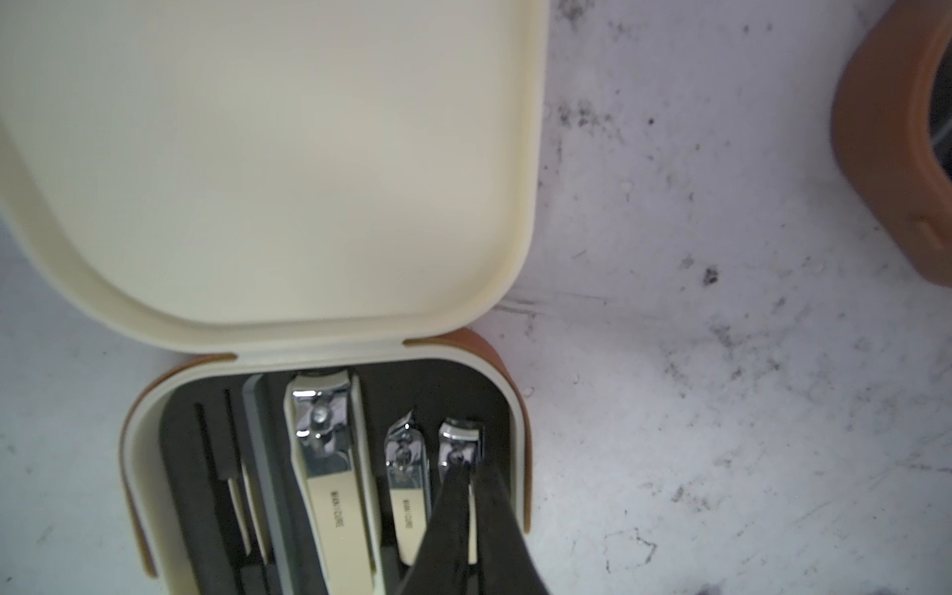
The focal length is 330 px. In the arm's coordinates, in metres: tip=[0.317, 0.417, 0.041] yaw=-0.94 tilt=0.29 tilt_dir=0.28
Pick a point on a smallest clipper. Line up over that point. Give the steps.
Smallest clipper: pixel (460, 438)
Where the gripper would land: (470, 469)
Error right in the picture ~ -0.003 m
Error up in the picture ~ 0.010 m
Picture right, in the arm's axes = (cos(yaw), sin(yaw)) = (cos(-0.94), sin(-0.94)) = (0.590, -0.808)
Picture up, in the arm's axes = (-sin(yaw), cos(yaw)) = (0.808, 0.590)
Move = error right * picture right + error up * picture up = -0.003 * (0.590, -0.808) + 0.010 * (0.808, 0.590) = (0.006, 0.008) m
Goal = tip + move = (0.317, 0.417) + (0.006, 0.008) = (0.323, 0.425) m
Length of the move = sqrt(0.006**2 + 0.008**2) = 0.010 m
Lined up to begin with (within 0.02 m)? 0.010 < 0.02, so yes
